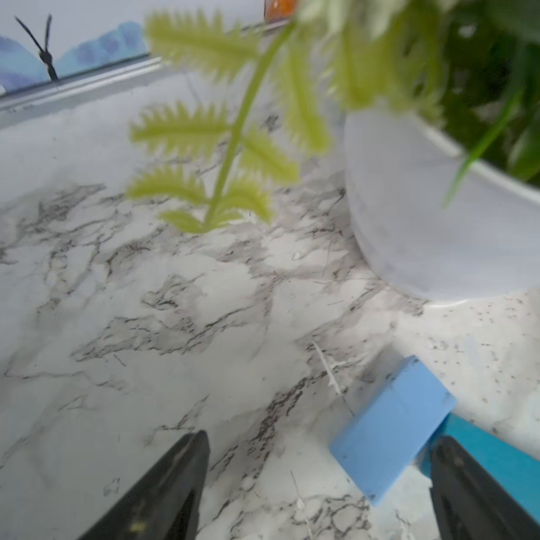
**Question:** Is it the small light-blue wooden bar near column 393, row 434 or the white plastic flower pot that's closer to the camera?
**Answer:** white plastic flower pot

**Question:** Please report the distance between the lens and the teal wooden bar near column 533, row 481. I need it in inches. No need to be exact.
**Answer:** 5

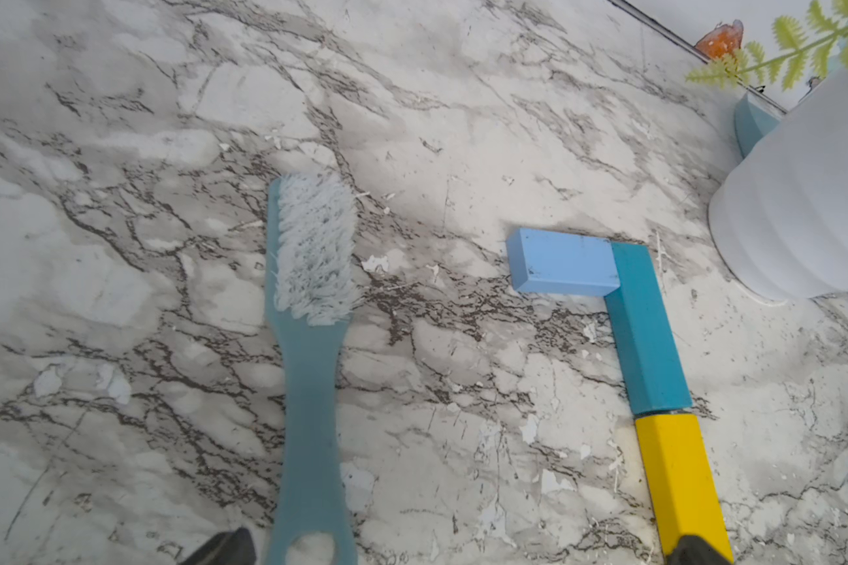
**Question:** Is it the pale-teal brush or the teal bar near column 645, row 331 that's closer to the camera?
**Answer:** pale-teal brush

**Question:** Please report the distance between the lens and the light-blue bar near column 560, row 260. I need it in inches. No need to be exact.
**Answer:** 9

